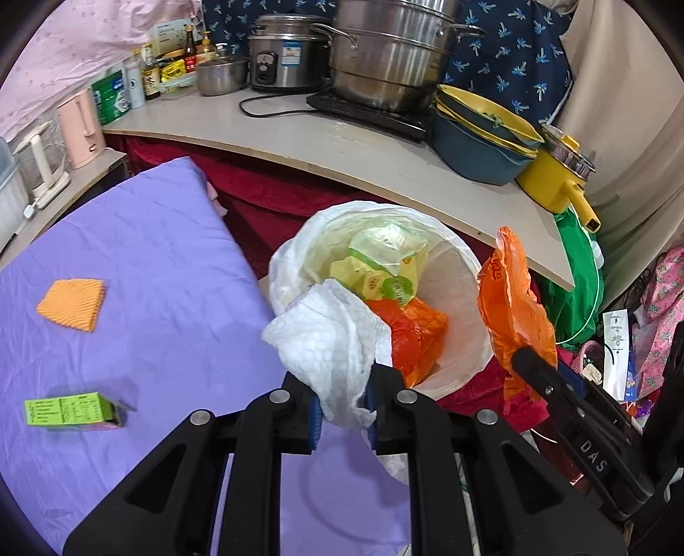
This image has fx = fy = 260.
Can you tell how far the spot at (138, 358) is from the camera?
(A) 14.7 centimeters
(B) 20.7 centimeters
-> B
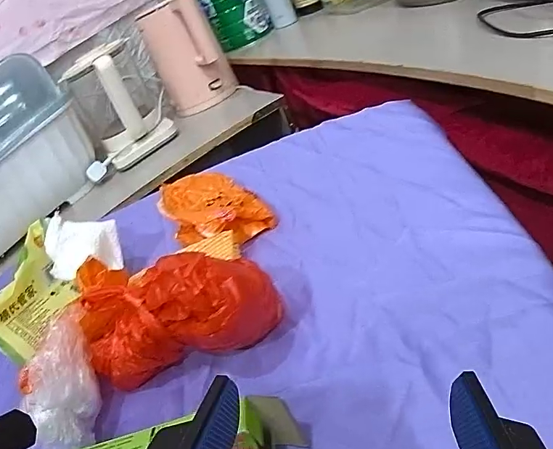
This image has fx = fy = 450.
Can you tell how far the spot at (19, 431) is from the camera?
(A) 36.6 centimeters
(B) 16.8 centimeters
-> B
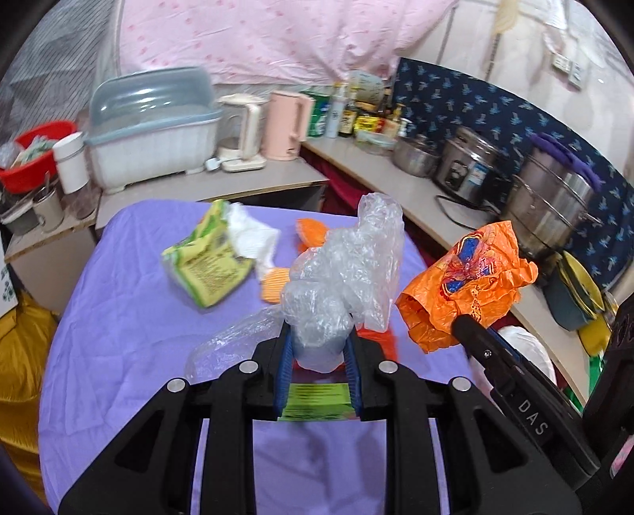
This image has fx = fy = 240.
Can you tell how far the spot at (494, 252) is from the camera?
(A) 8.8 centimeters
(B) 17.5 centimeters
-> B
